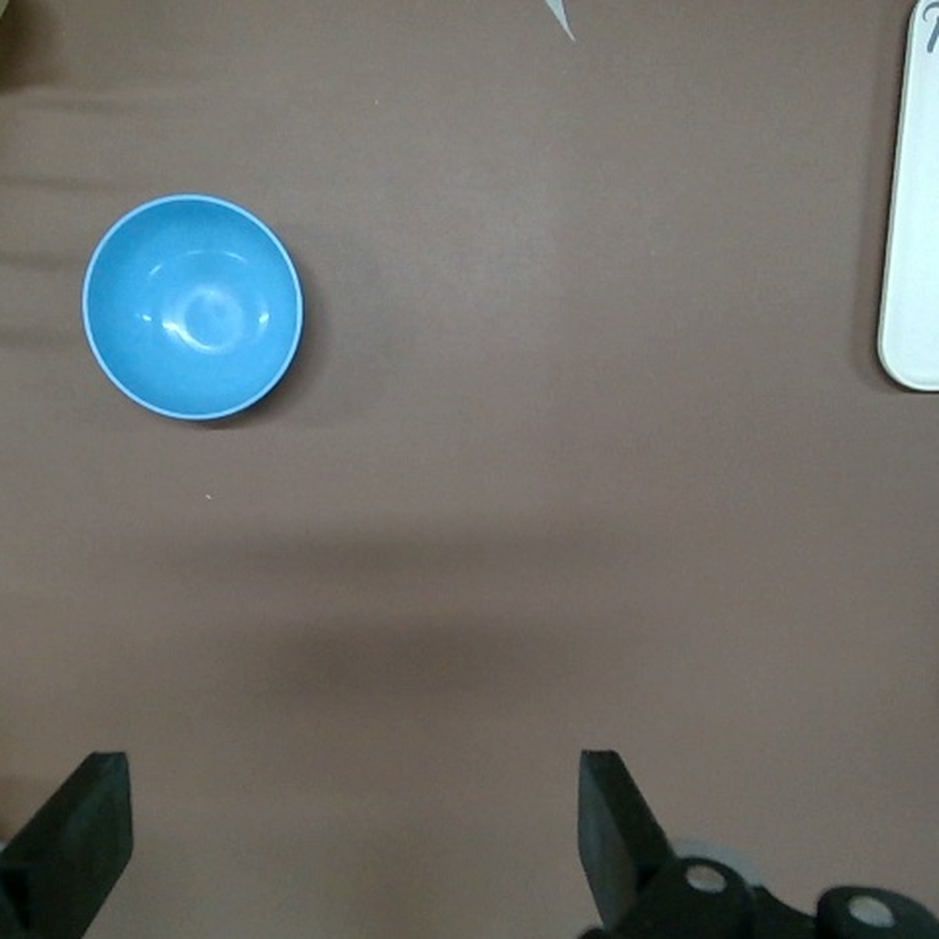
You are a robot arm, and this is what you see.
please estimate depth for the blue bowl ~19.6 inches
The blue bowl — how wide is it in reality? ~5.2 inches
